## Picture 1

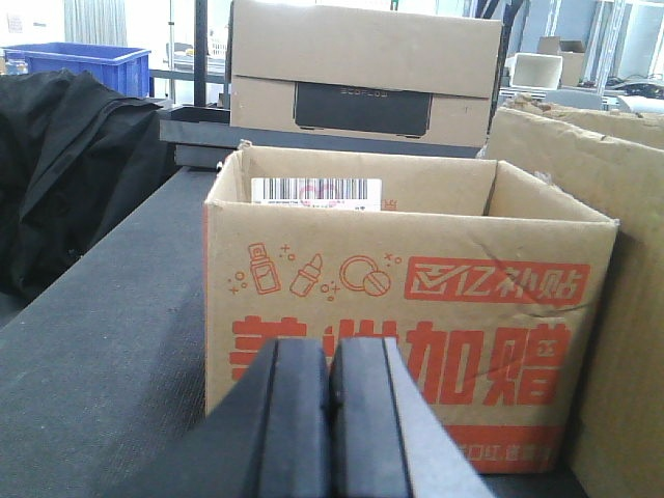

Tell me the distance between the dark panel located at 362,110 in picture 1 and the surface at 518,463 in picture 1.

~0.677 meters

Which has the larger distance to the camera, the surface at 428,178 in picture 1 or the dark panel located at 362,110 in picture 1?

the dark panel located at 362,110 in picture 1

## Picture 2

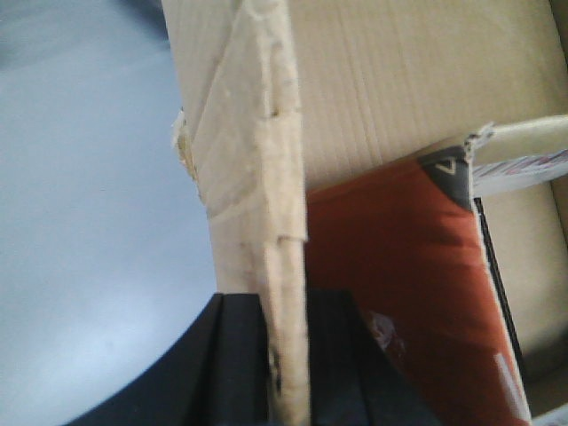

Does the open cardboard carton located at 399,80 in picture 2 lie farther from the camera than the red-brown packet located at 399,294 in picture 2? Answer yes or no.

yes

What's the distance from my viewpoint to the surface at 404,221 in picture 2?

~0.147 meters

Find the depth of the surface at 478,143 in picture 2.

~0.123 meters

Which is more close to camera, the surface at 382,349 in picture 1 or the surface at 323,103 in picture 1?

the surface at 382,349 in picture 1

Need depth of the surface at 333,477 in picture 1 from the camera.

~0.070 meters

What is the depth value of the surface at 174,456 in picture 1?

~0.069 meters

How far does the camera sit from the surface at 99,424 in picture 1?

~0.322 meters

